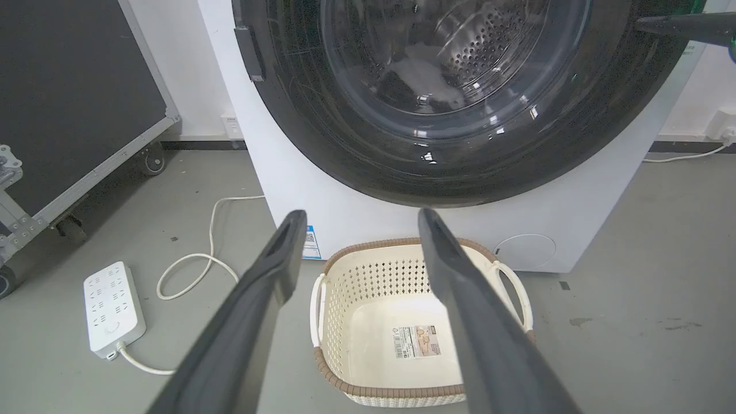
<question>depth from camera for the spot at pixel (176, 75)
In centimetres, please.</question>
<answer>Depth: 99.7 cm.</answer>
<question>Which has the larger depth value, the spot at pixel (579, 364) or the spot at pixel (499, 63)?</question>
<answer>The spot at pixel (579, 364) is further.</answer>
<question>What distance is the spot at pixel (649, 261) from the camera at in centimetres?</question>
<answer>61.5 cm or so.</answer>
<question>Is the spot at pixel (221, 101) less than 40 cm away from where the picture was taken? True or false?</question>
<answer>False.</answer>
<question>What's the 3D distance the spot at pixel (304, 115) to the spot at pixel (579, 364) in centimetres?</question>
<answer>It comes to 61.8 cm.</answer>
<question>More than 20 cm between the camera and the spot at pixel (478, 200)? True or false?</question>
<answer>True.</answer>
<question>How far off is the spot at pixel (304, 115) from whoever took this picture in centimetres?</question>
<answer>Looks like 39.1 cm.</answer>
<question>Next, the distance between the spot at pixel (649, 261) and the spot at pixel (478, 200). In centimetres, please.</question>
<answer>The distance is about 53.0 cm.</answer>
